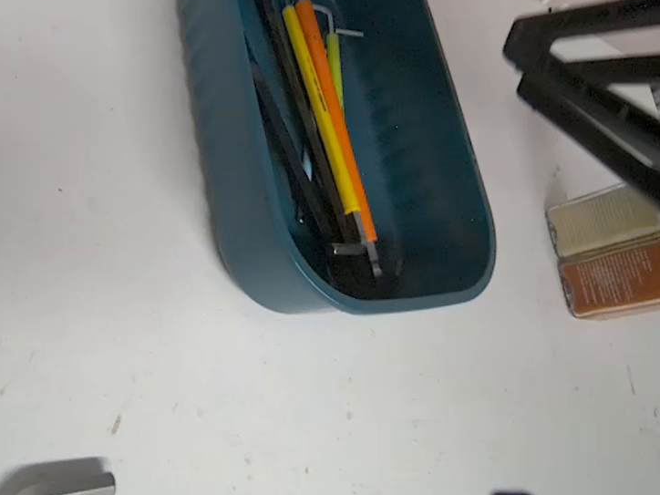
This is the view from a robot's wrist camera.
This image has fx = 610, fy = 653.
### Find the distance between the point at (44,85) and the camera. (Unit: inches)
approx. 10.9 inches

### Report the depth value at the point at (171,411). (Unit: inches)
approx. 11.1 inches

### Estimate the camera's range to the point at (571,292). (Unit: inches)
approx. 21.4 inches

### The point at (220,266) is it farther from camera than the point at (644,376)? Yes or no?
no

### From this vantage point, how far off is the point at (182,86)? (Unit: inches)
approx. 13.3 inches

